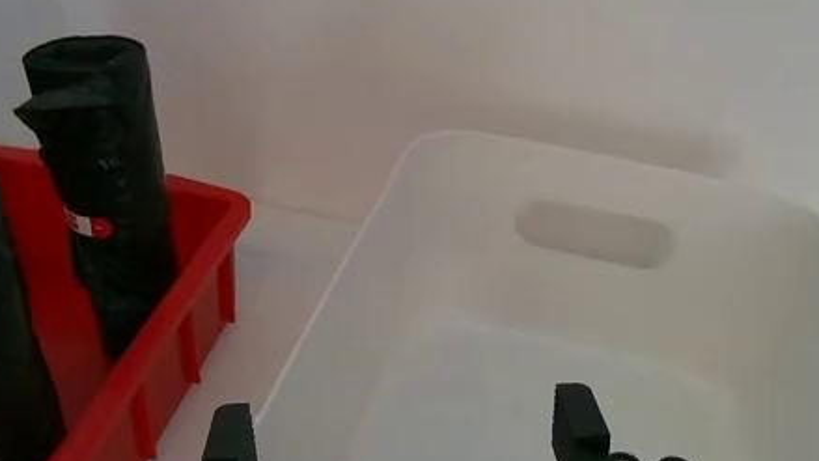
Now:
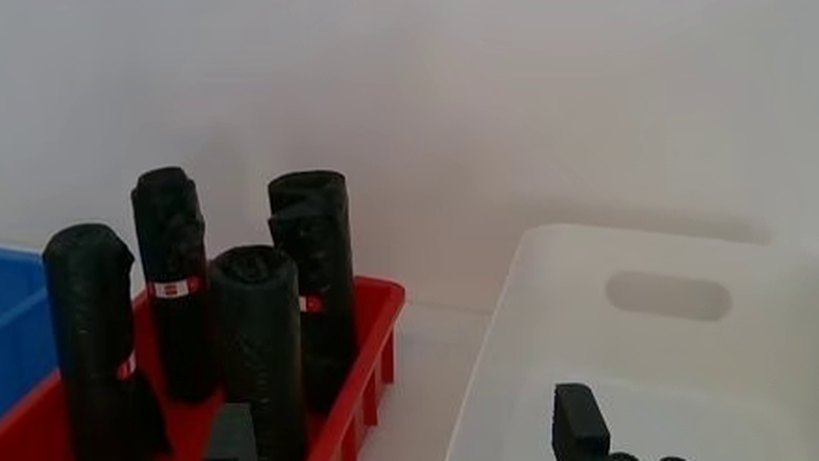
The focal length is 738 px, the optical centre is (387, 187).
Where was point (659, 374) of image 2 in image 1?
[571, 328]
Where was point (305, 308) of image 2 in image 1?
[89, 233]
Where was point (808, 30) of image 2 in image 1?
out of view
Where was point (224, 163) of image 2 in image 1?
[38, 14]
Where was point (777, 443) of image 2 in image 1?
[706, 430]
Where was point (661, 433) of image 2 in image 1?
hidden
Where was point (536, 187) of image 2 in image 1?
[441, 76]
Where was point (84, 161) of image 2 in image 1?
out of view
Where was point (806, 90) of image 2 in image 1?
out of view
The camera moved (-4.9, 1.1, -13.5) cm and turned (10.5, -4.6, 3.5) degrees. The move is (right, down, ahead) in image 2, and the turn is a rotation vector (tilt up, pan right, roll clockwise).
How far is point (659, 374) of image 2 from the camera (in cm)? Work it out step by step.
In image 1: (571, 328)
Lens distortion: small
Without the rotation = (571, 328) rotated by (-10.5, 4.6, -3.5) degrees = (661, 466)
Disparity in y = 466 − 374 = 92 px
Pixels from centre = 466 − 187 = 279 px
Depth = (focal length × move down − pixels from centre × move ahead) ÷ disparity = (738 × 1.1 − 279 × (-13.5)) ÷ 92 = (811.8 − (-3766.5)) ÷ 92 = 4578.3 ÷ 92 = 49.8 cm
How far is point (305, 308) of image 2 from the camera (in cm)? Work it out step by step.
In image 1: (89, 233)
Lens distortion: small
Without the rotation = (89, 233) rotated by (-10.5, 4.6, -3.5) degrees = (156, 385)
Disparity in x = 156 − 305 = -149 px
Pixels from centre = 156 − 387 = -231 px
Depth = (focal length × move right − pixels from centre × move ahead) ÷ disparity = (738 × (-4.9) − (-231) × (-13.5)) ÷ (-149) = (-3616.2 − 3118.5) ÷ (-149) = -6734.7 ÷ (-149) = 45.2 cm
